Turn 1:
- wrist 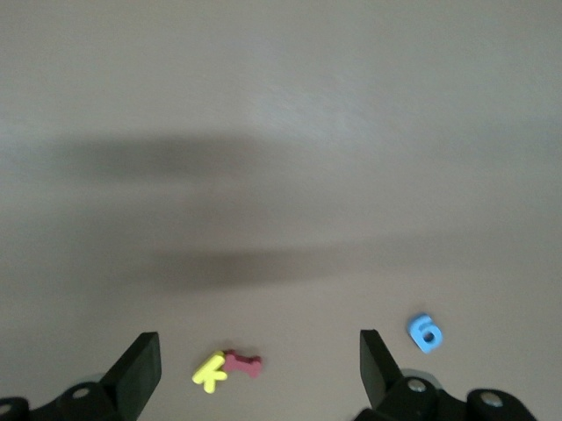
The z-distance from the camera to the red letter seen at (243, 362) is 28.6 cm.
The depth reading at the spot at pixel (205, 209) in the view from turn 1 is 26.3 cm.
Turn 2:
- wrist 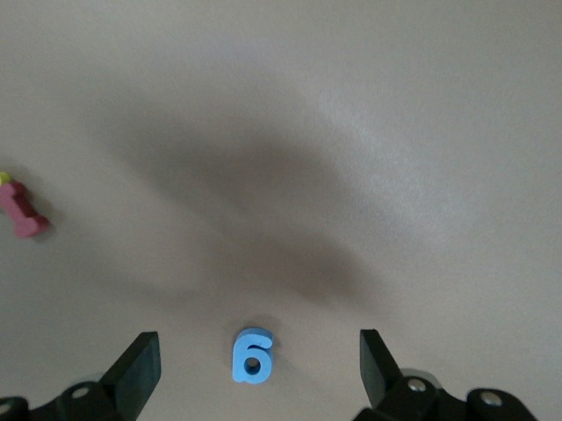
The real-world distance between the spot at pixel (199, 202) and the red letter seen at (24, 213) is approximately 10.2 cm.
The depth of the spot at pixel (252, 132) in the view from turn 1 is 25.4 cm.
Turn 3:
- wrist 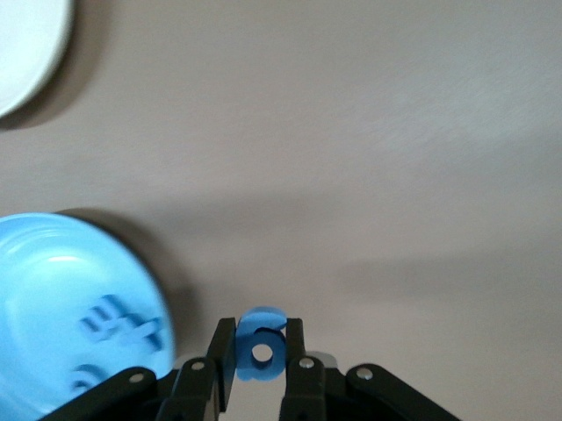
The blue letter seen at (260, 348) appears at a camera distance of 15.1 cm.
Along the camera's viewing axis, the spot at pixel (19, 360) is 28.2 cm out.
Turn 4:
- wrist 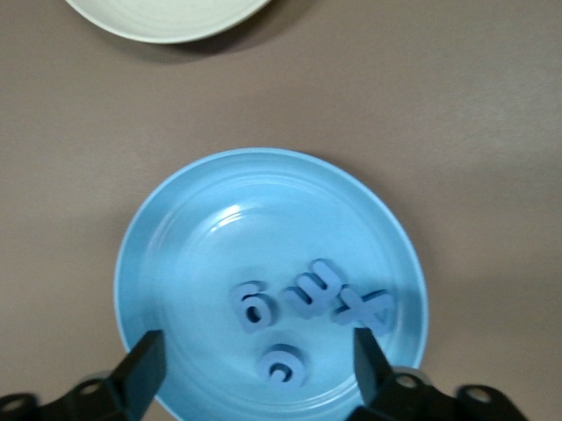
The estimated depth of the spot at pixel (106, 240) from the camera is 25.4 cm.
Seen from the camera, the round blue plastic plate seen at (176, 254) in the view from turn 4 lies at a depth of 23.1 cm.
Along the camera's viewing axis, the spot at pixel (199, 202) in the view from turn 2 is 19.4 cm out.
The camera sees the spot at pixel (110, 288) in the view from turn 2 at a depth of 20.6 cm.
